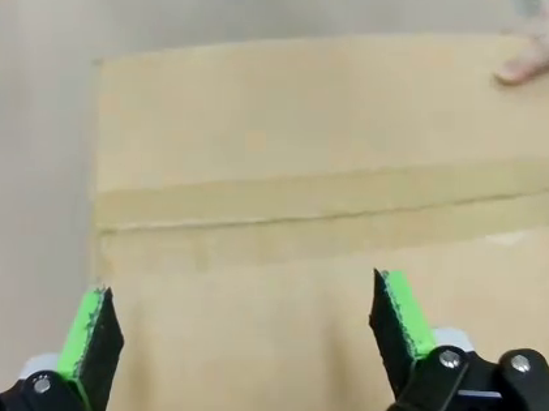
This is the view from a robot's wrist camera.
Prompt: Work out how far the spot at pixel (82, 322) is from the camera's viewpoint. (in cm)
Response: 11.7cm or so.

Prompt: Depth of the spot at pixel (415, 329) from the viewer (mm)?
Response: Close to 111mm.

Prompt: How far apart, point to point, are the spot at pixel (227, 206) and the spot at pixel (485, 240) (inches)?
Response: It's about 5.8in.

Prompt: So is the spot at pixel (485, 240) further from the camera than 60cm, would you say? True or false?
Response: False.

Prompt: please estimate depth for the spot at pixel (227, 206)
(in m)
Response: I'd estimate 0.251m.

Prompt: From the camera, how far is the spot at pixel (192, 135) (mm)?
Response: Maybe 264mm.

